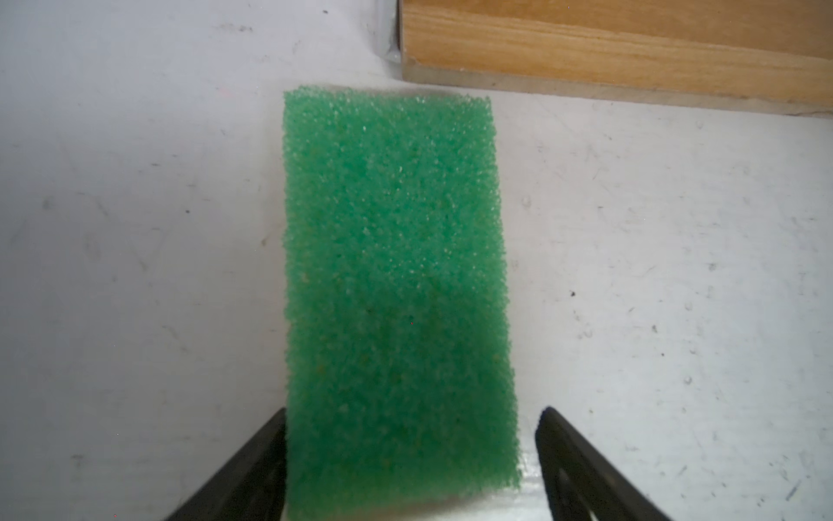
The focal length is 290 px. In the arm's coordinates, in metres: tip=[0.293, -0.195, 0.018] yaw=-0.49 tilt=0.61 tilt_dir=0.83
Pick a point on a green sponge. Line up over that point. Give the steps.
Green sponge: at (396, 279)
Where the gripper would land: (412, 423)
Gap right in the picture ≈ -0.006 m
Gap up in the picture ≈ 0.042 m
Picture right, in the arm's axes = (cos(yaw), sin(yaw)) = (cos(-0.49), sin(-0.49)) = (0.882, -0.471)
Picture up, in the arm's axes = (-sin(yaw), cos(yaw)) = (0.471, 0.882)
Move = gap right × picture right + gap up × picture up = -0.006 × (0.882, -0.471) + 0.042 × (0.471, 0.882) = (0.014, 0.040) m
New position = tip + move = (0.293, -0.195) + (0.014, 0.040) = (0.307, -0.155) m
Distance to move = √(0.014² + 0.040²) = 0.042 m
Lined up before moving (within 0.02 m)? 0.042 ≥ 0.02, so no
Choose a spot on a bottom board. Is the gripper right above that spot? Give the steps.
Bottom board: at (631, 44)
Where the gripper would land: (412, 423)
Gap right in the picture ≈ 0.087 m
Gap up in the picture ≈ 0.129 m
Picture right, in the arm's axes = (cos(yaw), sin(yaw)) = (cos(-0.49), sin(-0.49)) = (0.882, -0.471)
Picture up, in the arm's axes = (-sin(yaw), cos(yaw)) = (0.471, 0.882)
Move = gap right × picture right + gap up × picture up = 0.087 × (0.882, -0.471) + 0.129 × (0.471, 0.882) = (0.137, 0.073) m
New position = tip + move = (0.293, -0.195) + (0.137, 0.073) = (0.430, -0.122) m
Distance to move = √(0.137² + 0.073²) = 0.155 m
Lined up (within 0.02 m)? 0.155 ≥ 0.02, so no
